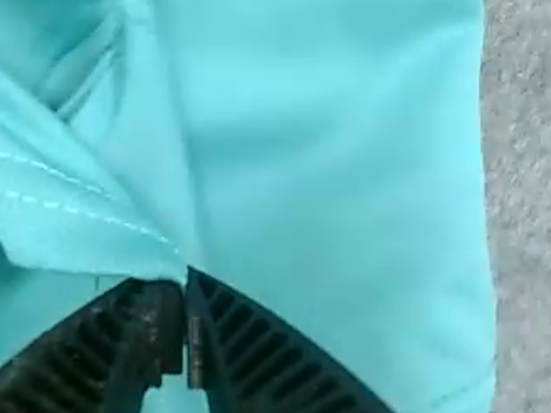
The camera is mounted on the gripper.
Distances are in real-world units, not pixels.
Question: Please estimate how far point (160, 125) lies from point (195, 299).
Answer: About 0.04 m.

Question: Say the depth of point (195, 299).
Answer: About 0.13 m.

Question: Taking depth into account, what's the distance between point (261, 313) and point (400, 140)?
Answer: About 0.07 m.

